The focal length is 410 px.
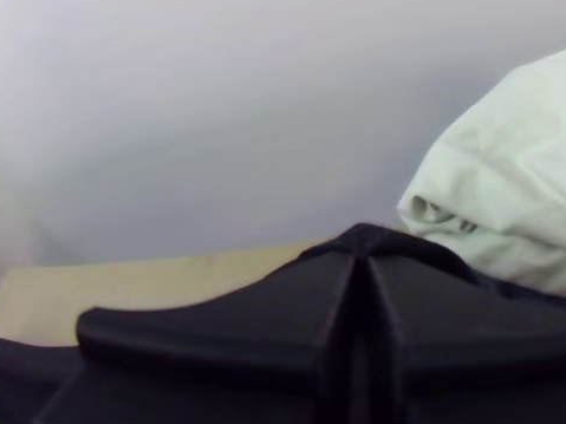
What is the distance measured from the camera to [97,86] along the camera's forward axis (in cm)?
46.3

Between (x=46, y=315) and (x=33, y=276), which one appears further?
(x=33, y=276)

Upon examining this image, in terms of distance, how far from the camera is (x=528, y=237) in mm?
143

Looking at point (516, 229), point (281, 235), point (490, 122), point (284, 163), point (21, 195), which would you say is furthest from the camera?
point (21, 195)

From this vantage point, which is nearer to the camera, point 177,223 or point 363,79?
point 363,79

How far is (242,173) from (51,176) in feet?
1.18

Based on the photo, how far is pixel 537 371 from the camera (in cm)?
3.5

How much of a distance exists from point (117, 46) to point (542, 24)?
0.46 metres

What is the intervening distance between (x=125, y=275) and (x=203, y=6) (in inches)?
14.67

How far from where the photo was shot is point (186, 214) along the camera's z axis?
1.888 feet

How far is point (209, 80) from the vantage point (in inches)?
16.74

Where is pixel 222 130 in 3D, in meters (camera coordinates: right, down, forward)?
(-0.072, -0.093, 0.466)

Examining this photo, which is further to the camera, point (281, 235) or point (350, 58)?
point (281, 235)

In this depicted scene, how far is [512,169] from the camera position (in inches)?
5.97

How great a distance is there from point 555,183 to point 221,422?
0.15 meters

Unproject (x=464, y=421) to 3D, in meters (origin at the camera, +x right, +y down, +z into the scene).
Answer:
(0.017, 0.022, 0.035)

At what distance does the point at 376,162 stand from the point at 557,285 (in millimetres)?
324

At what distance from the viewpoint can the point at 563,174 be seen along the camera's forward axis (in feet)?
0.42

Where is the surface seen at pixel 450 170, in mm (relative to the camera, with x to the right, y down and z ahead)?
(74, -17, 168)

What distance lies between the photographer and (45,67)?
1.509ft

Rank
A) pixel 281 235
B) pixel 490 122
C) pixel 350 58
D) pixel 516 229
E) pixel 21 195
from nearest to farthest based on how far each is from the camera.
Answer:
pixel 516 229
pixel 490 122
pixel 350 58
pixel 281 235
pixel 21 195

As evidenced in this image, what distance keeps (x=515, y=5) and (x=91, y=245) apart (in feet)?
2.45

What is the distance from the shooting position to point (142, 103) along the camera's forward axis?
0.47 metres
